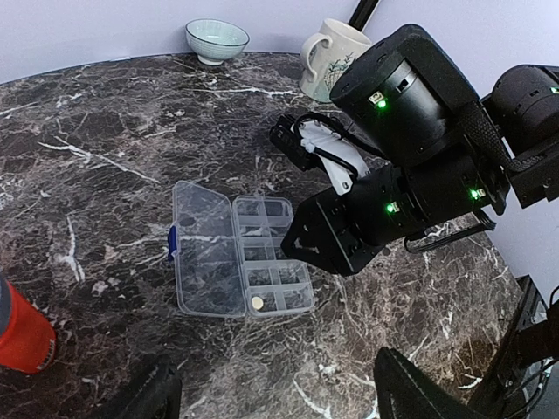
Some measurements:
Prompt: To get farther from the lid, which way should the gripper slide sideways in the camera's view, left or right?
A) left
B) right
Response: B

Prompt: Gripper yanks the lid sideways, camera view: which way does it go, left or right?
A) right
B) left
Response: A

